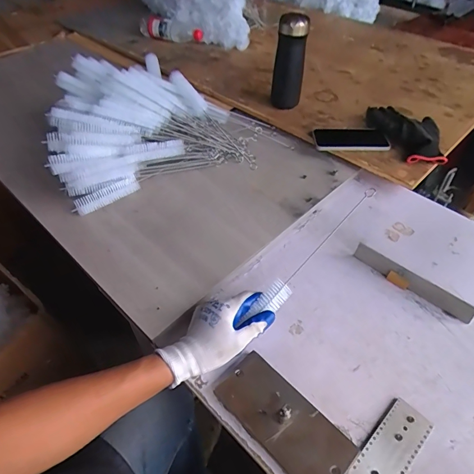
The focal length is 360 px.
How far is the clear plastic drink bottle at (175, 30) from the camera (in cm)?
120.8
